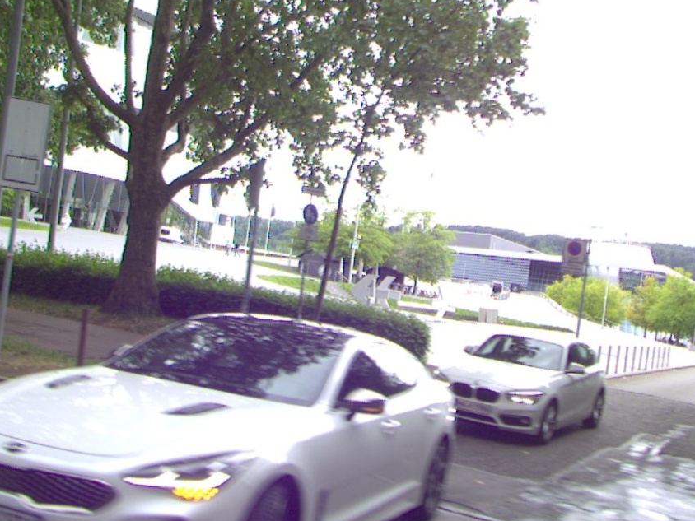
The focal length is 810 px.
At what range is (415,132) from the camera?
17.9 metres

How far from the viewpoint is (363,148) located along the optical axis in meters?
17.7

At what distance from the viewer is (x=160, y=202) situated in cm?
2045

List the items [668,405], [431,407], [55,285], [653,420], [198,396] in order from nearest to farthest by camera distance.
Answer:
[198,396], [431,407], [653,420], [668,405], [55,285]

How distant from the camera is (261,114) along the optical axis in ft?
77.7

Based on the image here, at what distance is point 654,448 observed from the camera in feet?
39.3

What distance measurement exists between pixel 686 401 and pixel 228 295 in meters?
11.9

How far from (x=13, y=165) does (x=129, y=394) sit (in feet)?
27.9

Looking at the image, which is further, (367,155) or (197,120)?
(197,120)

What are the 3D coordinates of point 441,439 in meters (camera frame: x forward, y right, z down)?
(6.35, 0.75, 1.36)

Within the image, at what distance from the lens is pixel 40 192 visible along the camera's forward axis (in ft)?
38.4

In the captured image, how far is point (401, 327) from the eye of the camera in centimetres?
1896

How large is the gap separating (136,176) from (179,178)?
1153mm

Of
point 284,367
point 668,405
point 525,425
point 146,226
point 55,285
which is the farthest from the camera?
point 55,285

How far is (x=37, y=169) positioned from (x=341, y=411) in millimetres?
8504

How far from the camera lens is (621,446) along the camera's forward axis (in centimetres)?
1176

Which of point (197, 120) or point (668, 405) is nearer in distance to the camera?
point (668, 405)

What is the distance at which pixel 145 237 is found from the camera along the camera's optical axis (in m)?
20.2

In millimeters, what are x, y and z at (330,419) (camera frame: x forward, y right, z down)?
(4545, -94, 863)

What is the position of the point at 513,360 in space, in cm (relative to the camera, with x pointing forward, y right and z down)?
(1322, 273, 158)

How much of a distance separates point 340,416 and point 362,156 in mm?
14327

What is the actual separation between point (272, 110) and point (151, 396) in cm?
1774

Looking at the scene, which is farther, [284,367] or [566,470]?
[566,470]
